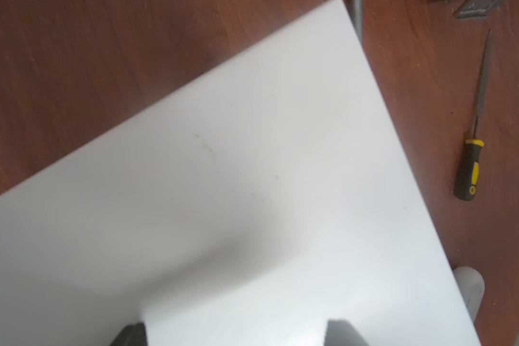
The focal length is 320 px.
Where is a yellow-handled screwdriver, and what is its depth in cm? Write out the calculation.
Pixel: (468, 171)
Endpoints: (463, 199), (492, 39)
Apparent size = sqrt((492 - 463)^2 + (199 - 39)^2) = 163 px
True size: about 16.9 cm
Distance = focal length * true size / apparent size = 320 * 16.9 / 163 = 33.2 cm
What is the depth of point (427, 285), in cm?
14.1
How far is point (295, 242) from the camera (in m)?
0.116
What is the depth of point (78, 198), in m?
0.090
